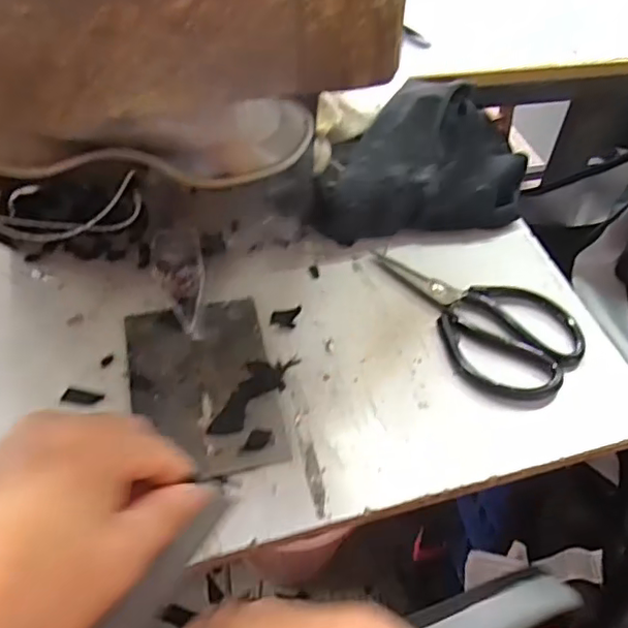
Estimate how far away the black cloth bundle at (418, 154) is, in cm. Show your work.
Edges: (317, 177), (524, 177)
Physical size: about 18.2 cm
Apparent size = 524 - 317 = 207 px
Focal length: about 620 px
Distance = focal length * physical size / apparent size = 620 * 18.2 / 207 = 54.5 cm
